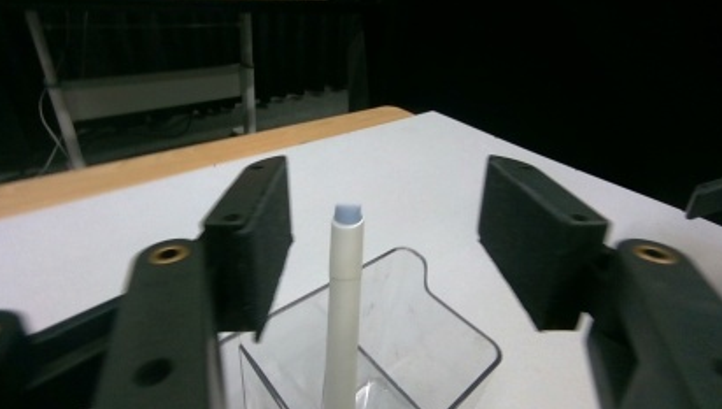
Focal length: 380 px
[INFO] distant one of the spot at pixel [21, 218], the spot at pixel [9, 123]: The spot at pixel [9, 123]
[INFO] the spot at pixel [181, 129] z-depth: 7 feet
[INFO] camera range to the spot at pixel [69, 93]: 4 feet
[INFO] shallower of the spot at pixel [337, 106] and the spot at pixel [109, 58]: The spot at pixel [109, 58]
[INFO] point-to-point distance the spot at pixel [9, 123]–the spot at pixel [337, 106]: 6 feet
